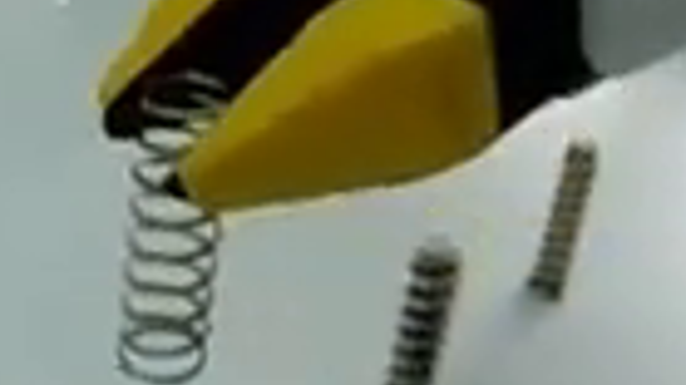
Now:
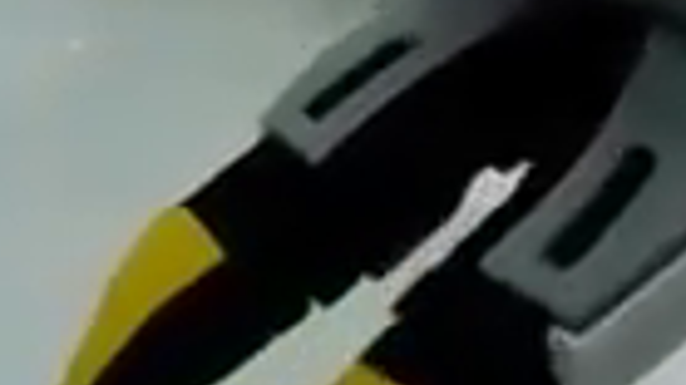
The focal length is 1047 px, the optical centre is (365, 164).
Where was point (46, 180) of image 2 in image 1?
[39, 131]
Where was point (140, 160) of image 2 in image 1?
hidden
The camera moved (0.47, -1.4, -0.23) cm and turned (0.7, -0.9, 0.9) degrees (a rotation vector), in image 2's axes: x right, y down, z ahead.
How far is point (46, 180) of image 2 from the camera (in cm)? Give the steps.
Match in image 1: (39, 131)
Lens distortion: too large to triangulate
Estimated depth ≈ 45.9 cm
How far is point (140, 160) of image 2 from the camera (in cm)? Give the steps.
Match in image 1: hidden, so can't triangulate
Estimated depth ≈ 49.8 cm
